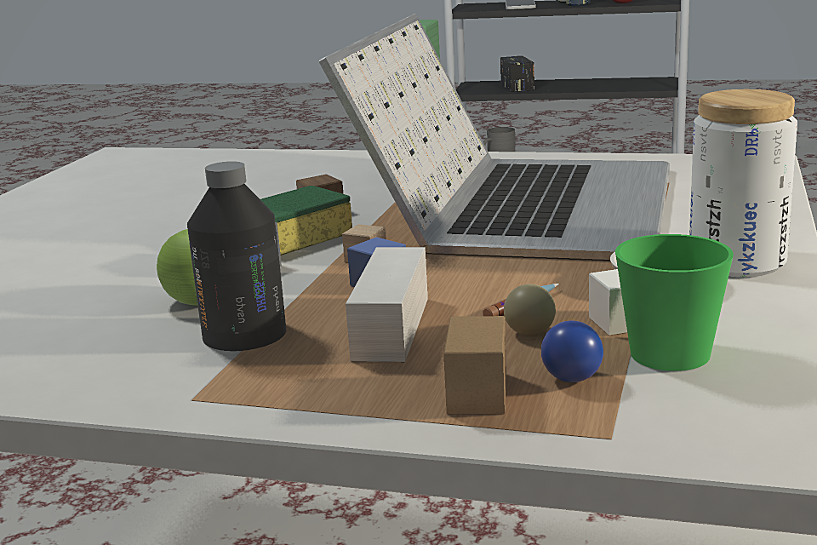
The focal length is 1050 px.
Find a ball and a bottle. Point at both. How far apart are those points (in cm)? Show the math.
Ball: at (529, 309), depth ≈ 78.7 cm
Bottle: at (236, 264), depth ≈ 79.0 cm
Difference across the image ≈ 22.3 cm
Depth difference = 79.0 - 78.7 = 0.3 cm
Straight-line distance = √(difference across the image² + depth difference²) = √(22.3² + 0.3²) = 22.3 cm
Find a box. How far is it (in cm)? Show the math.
Position in the image: (475, 365)
Edges: (444, 364), (505, 364)
Apparent size = 505 - 444 = 61 px
Real size ≈ 4.0 cm
Depth = focal length · real size / apparent size = 1050 · 4.0 / 61 = 68.9 cm
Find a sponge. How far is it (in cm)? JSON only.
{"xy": [309, 216], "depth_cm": 103.5}
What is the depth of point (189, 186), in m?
1.287
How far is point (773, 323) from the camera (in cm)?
80.9
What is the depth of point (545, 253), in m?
0.968
